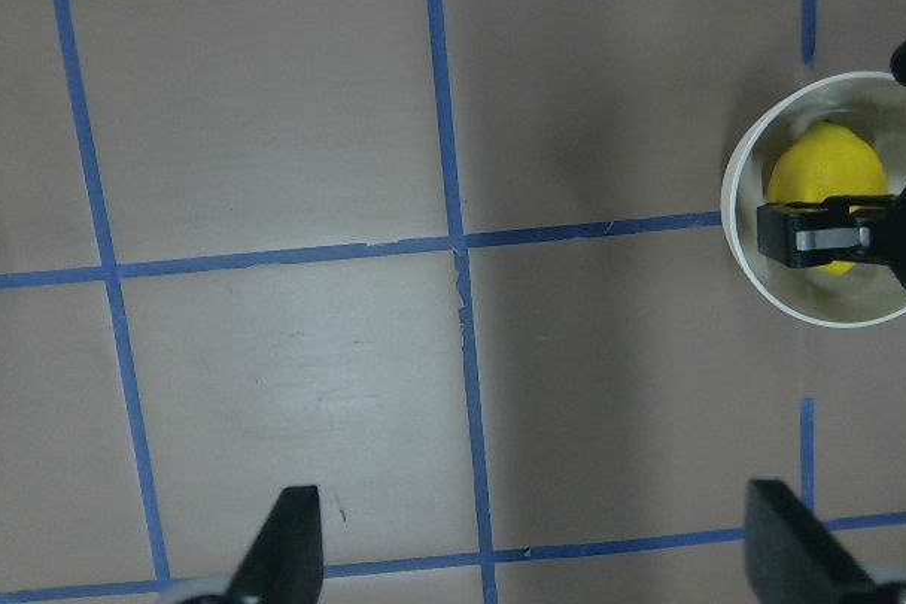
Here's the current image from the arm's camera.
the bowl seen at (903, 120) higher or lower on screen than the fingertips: higher
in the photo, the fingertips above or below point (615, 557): above
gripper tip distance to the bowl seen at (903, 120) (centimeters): 39
